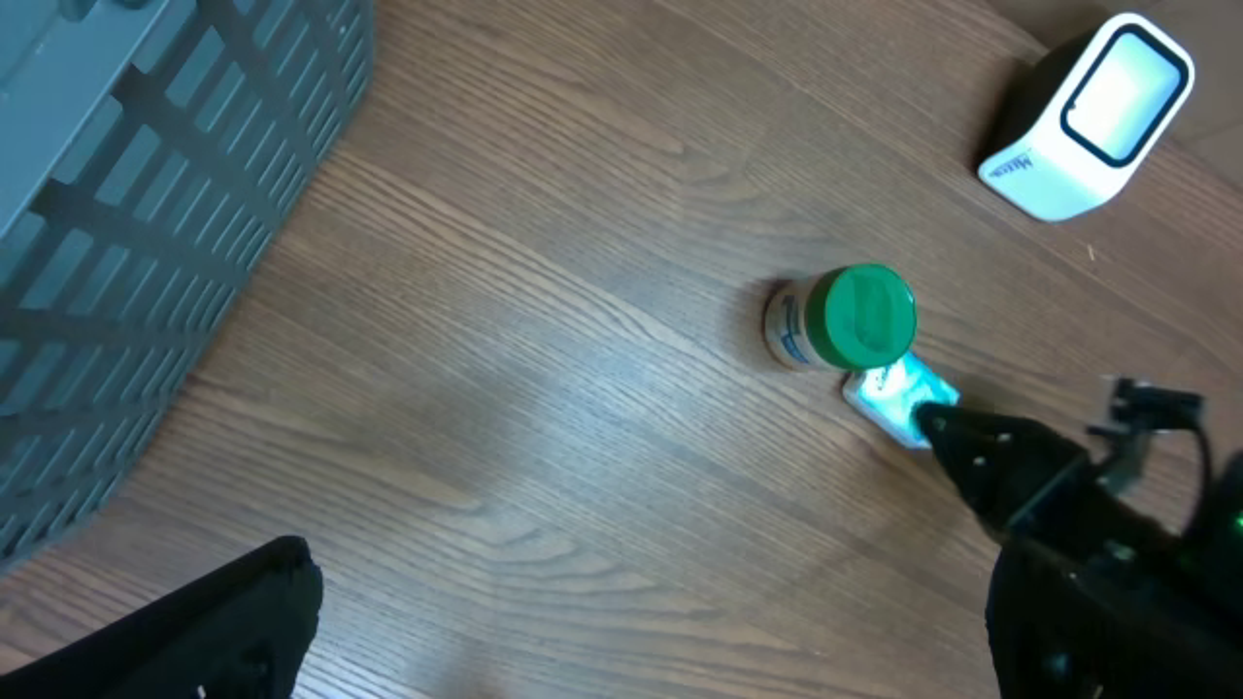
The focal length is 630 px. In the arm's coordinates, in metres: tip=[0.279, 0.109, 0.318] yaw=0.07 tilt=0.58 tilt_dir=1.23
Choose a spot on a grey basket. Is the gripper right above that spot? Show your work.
Grey basket: pixel (179, 99)
Where the gripper would land: (496, 436)
Offset right in the picture ~ -0.110 m
Offset up in the picture ~ 0.116 m
Picture right, in the arm's axes = (cos(yaw), sin(yaw)) = (cos(0.07), sin(0.07)) = (0.998, 0.070)
Picture up, in the arm's axes = (-sin(yaw), cos(yaw)) = (-0.070, 0.998)
Move = offset right * picture right + offset up * picture up = -0.110 * (0.998, 0.070) + 0.116 * (-0.070, 0.998) = (-0.118, 0.108) m
New position = tip + move = (0.279, 0.109) + (-0.118, 0.108) = (0.161, 0.217) m
Length of the move = sqrt((-0.118)**2 + 0.108**2) = 0.160 m
Lined up (within 0.02 m)? 0.160 >= 0.02, so no
